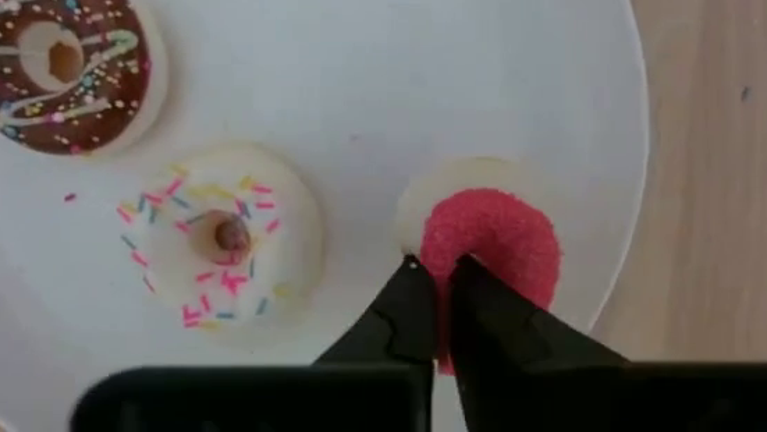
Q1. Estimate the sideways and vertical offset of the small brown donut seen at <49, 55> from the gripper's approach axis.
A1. 9.3cm left / 4.8cm up

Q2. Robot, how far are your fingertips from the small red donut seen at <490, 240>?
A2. 1.7cm

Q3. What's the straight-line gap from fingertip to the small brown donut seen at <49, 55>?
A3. 10.6cm

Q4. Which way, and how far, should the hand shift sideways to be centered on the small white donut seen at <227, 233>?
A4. 5.3cm left

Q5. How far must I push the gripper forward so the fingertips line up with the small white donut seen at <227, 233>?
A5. 1.0cm

